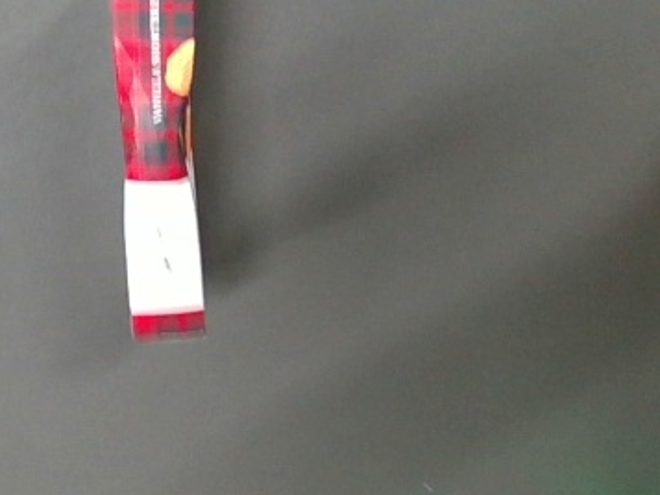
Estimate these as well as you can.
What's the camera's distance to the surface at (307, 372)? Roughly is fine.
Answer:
53 cm
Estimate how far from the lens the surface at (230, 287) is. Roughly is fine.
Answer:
49 cm
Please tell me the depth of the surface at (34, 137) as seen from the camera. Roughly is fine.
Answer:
43 cm
